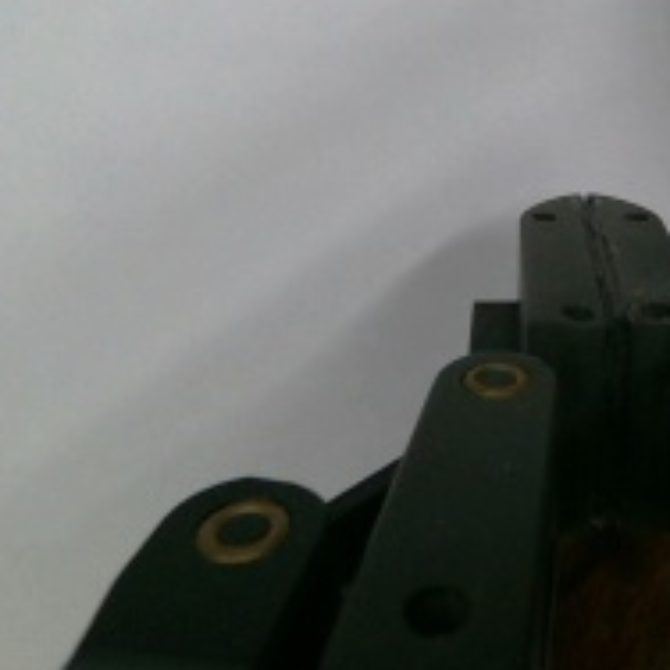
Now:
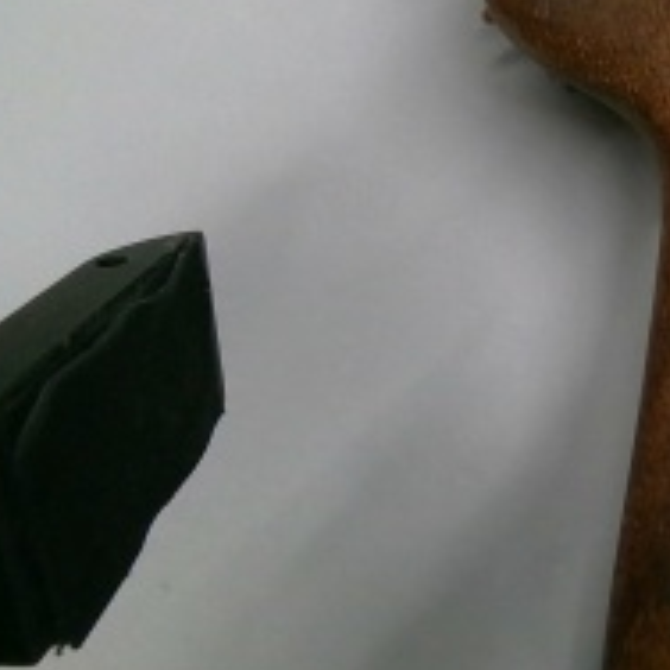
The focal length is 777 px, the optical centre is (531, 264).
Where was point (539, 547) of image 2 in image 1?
out of view
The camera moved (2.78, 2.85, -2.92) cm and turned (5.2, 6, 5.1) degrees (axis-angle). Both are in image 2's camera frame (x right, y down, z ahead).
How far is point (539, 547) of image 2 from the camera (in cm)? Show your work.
In image 1: out of view, so can't triangulate
Estimated depth ≈ 13.2 cm
